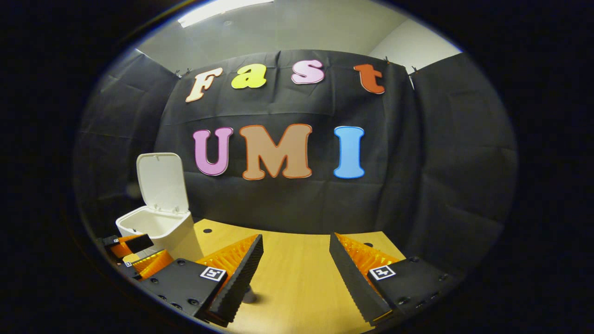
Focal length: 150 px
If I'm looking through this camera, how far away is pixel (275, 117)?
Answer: 72.8 centimetres
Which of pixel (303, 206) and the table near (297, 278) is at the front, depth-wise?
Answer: The table near (297, 278)
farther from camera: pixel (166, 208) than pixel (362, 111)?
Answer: No
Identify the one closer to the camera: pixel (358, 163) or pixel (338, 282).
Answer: Pixel (338, 282)
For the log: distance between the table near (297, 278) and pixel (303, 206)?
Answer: 42.3 centimetres
